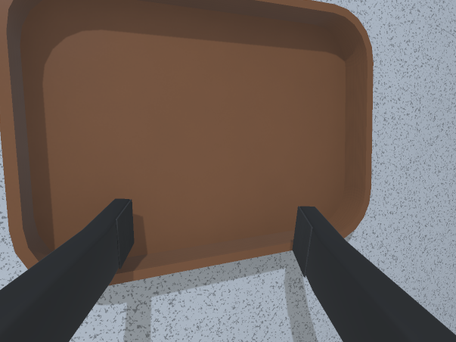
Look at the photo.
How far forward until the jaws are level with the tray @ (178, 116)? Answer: The approach depth from the fingertips to the tray @ (178, 116) is about 26mm.
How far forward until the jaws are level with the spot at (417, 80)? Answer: The approach depth from the fingertips to the spot at (417, 80) is about 96mm.
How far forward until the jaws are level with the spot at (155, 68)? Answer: The approach depth from the fingertips to the spot at (155, 68) is about 27mm.
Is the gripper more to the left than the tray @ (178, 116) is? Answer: No.
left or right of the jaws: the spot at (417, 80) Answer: Aligning the TCP with the spot at (417, 80) requires a shift to the right.
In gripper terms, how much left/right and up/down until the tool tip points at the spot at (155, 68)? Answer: Before approaching the spot at (155, 68), the arm must first move 28mm left and 67mm up.
